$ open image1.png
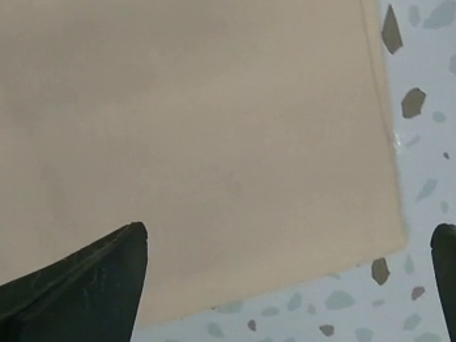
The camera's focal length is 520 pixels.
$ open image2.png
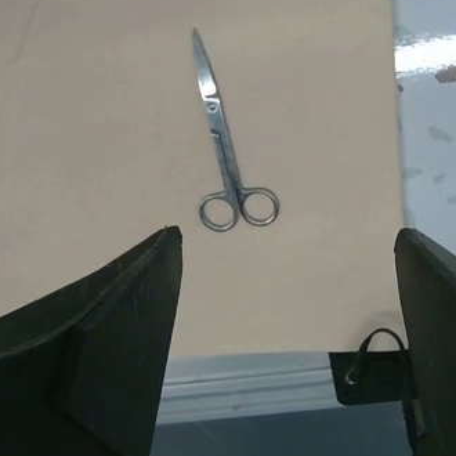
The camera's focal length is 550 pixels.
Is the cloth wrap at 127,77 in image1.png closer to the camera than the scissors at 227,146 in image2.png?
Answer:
Yes
